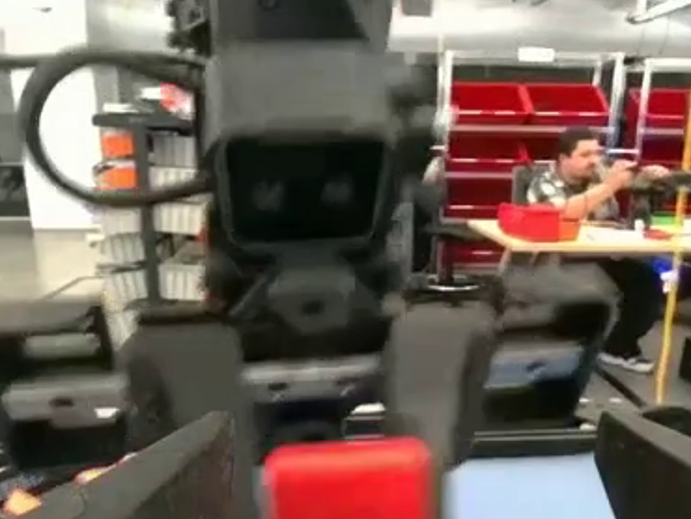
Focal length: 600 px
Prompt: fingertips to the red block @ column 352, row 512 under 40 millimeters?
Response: yes

